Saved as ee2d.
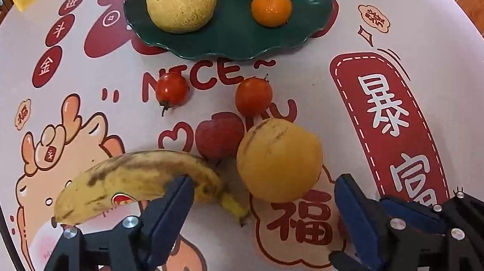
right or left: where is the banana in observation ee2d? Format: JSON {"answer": "left"}
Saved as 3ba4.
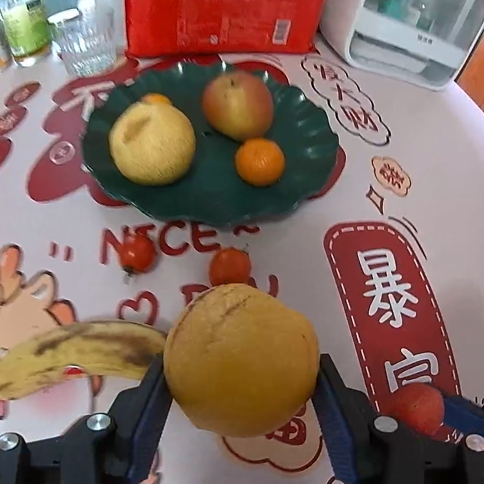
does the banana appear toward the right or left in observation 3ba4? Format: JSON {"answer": "left"}
